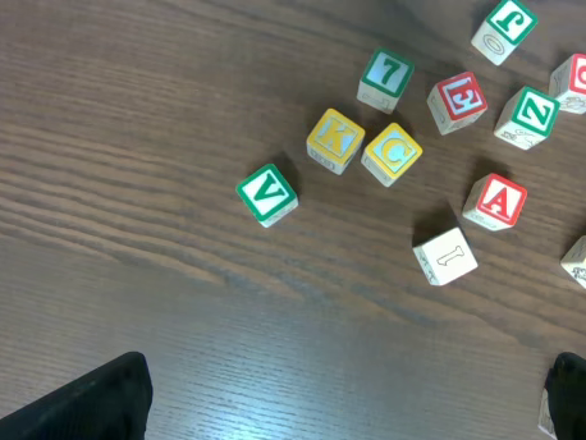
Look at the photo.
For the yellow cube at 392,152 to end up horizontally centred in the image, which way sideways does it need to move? left
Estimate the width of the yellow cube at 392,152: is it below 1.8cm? no
